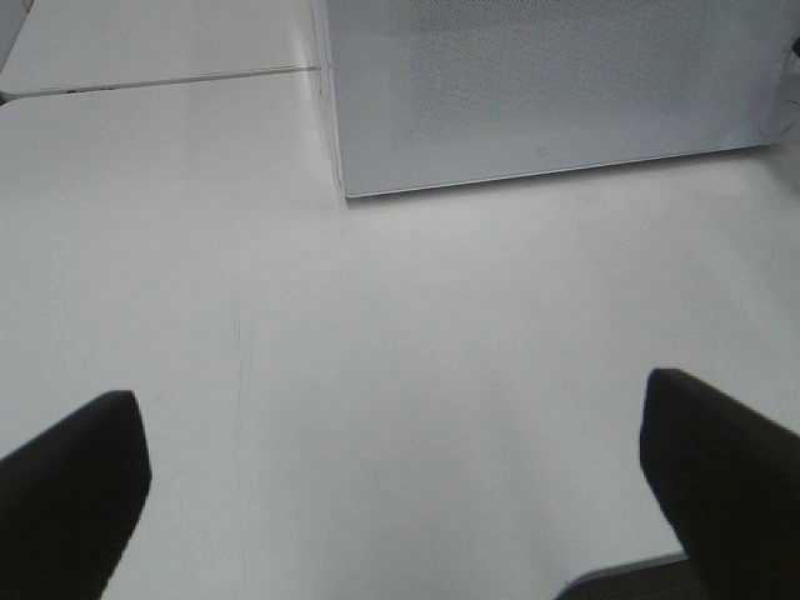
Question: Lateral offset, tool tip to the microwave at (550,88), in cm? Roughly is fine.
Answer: Right: 13 centimeters.

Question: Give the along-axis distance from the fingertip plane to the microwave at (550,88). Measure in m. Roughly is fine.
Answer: 0.40 meters.

